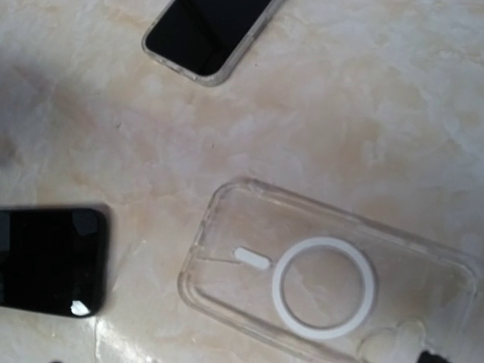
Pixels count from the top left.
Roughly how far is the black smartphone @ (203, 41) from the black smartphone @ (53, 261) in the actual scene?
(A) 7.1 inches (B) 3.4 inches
(A) 7.1 inches

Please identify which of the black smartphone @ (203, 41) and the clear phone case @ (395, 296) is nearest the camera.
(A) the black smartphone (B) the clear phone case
(B) the clear phone case

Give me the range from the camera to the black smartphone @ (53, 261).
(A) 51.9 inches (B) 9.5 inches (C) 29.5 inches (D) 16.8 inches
(B) 9.5 inches

